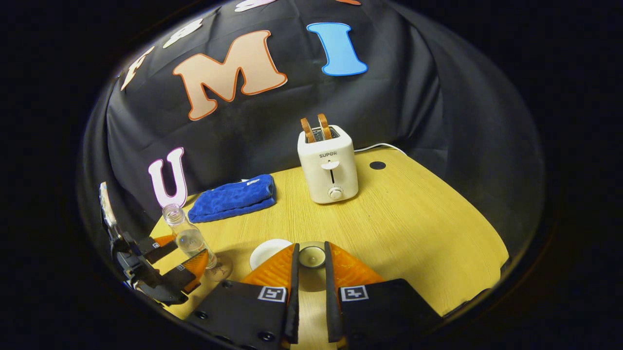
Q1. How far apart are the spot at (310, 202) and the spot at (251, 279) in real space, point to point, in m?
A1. around 0.333 m

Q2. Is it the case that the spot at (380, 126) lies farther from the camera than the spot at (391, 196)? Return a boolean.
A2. true

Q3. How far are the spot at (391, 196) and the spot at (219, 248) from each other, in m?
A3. around 0.463 m

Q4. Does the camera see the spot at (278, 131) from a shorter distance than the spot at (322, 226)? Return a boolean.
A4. false

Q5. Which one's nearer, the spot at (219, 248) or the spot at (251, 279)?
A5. the spot at (251, 279)

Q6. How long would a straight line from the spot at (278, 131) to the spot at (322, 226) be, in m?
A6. around 0.401 m

